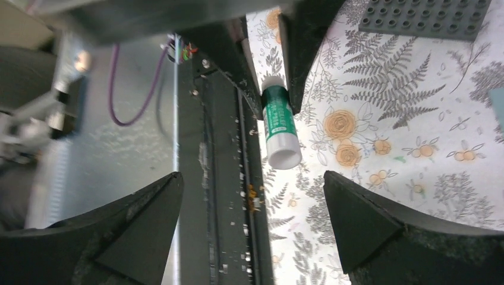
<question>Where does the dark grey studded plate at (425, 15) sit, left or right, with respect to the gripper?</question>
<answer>right</answer>
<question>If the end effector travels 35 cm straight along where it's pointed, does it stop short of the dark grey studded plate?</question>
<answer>no</answer>
